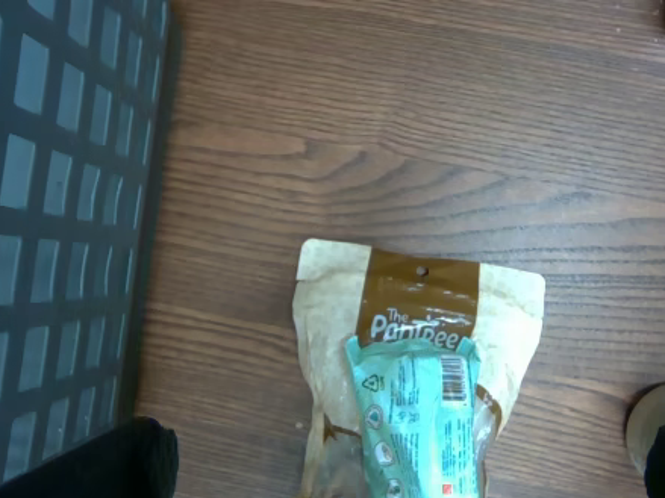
<question>State whether the brown snack bag at x=382, y=295 appears to the right or left of the fingertips in the image.</question>
<answer>left</answer>
<question>Is the teal packet close enough for the gripper's fingertips, given they can travel 8.6 centimetres at most? Reply YES or NO.</question>
<answer>NO</answer>
<question>The teal packet stays where it is. Does the brown snack bag at x=382, y=295 need to move up or down in the image to get there?</question>
<answer>down</answer>
